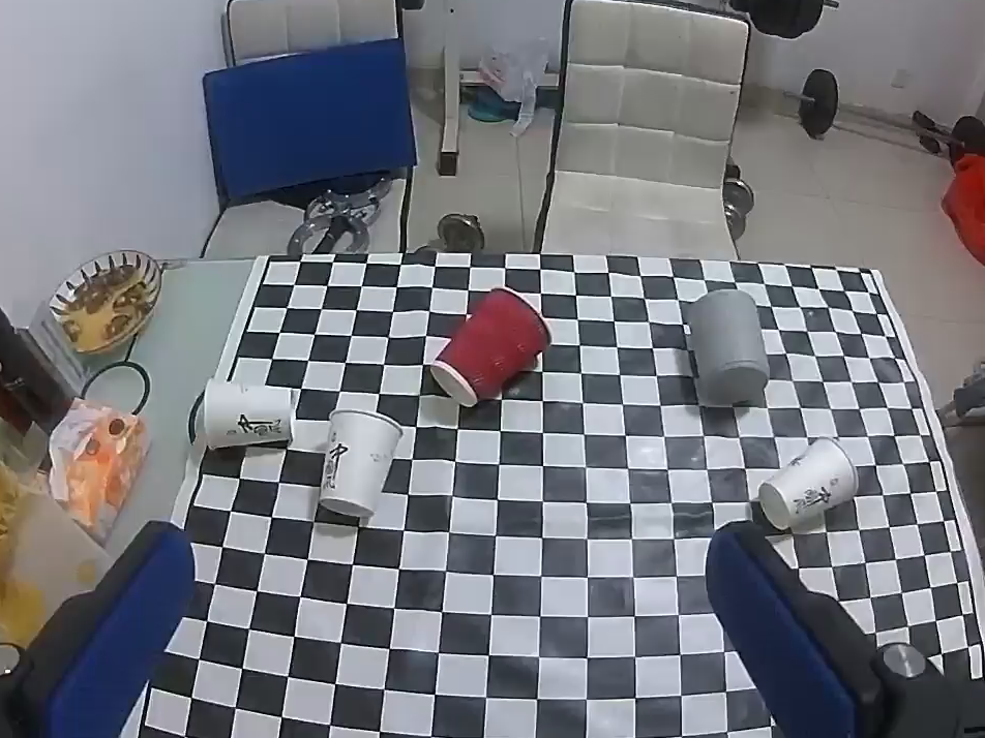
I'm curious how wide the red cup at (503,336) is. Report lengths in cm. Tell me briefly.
The red cup at (503,336): about 8.0 cm.
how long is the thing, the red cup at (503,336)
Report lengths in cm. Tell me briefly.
Looks like 12.7 cm.
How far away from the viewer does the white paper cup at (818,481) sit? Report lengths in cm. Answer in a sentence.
That's 54.9 cm.
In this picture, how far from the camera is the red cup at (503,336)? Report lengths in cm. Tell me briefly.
Maybe 66.7 cm.
